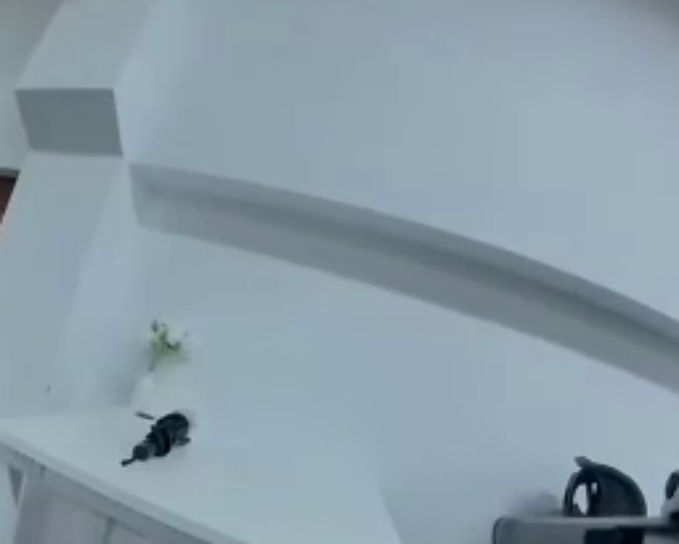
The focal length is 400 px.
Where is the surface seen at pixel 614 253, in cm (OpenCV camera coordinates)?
(76.3, -7.6, 107.2)

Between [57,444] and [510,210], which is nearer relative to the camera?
[57,444]

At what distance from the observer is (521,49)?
1252 mm

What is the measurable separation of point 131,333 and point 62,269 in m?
0.289

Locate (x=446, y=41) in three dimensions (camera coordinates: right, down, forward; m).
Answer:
(0.354, -0.729, 1.247)

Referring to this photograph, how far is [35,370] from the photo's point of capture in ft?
2.958

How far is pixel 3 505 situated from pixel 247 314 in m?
0.801

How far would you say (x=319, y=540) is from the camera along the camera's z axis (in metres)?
0.571

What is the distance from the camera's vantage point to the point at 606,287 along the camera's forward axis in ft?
3.440

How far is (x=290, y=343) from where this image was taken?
1125 millimetres

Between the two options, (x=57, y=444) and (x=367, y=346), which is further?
(x=367, y=346)

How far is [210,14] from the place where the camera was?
4.191 feet

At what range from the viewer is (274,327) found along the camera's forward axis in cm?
113.6

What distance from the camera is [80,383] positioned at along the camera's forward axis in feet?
3.347

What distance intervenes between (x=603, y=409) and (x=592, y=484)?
29.8 cm

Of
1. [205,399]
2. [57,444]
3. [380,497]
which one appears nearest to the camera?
[57,444]

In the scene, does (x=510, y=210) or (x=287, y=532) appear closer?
(x=287, y=532)

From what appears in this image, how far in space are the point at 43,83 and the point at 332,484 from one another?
1.440 metres

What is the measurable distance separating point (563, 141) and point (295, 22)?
887 mm

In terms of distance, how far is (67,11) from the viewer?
107.6 cm

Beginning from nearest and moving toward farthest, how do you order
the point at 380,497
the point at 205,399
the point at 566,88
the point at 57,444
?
the point at 57,444 → the point at 380,497 → the point at 205,399 → the point at 566,88

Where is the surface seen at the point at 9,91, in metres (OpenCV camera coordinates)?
(-1.276, -0.819, 1.272)

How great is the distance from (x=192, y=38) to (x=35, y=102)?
551mm
